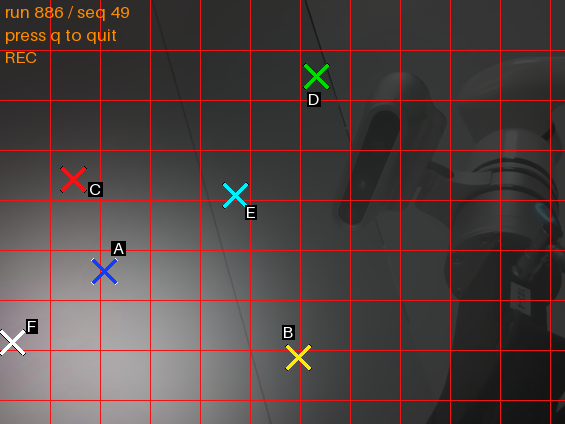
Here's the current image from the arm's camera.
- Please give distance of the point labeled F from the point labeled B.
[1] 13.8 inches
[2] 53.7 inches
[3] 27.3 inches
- 1
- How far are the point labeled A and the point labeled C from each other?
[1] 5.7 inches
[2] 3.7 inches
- 2
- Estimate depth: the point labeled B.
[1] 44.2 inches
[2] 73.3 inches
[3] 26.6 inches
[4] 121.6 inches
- 3
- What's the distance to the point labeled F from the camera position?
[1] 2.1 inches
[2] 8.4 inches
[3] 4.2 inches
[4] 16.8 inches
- 4
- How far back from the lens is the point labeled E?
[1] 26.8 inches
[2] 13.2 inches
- 1
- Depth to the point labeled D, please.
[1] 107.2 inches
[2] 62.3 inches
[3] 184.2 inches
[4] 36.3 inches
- 4
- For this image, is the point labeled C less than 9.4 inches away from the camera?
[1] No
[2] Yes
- 1
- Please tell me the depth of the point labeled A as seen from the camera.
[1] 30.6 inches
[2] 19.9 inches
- 2
